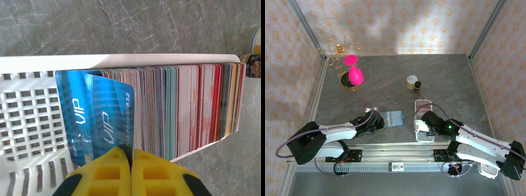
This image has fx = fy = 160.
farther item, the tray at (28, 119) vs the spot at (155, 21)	The spot at (155, 21)
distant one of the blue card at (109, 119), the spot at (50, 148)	The spot at (50, 148)
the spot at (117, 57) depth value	0.113 m
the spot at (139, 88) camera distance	0.114 m
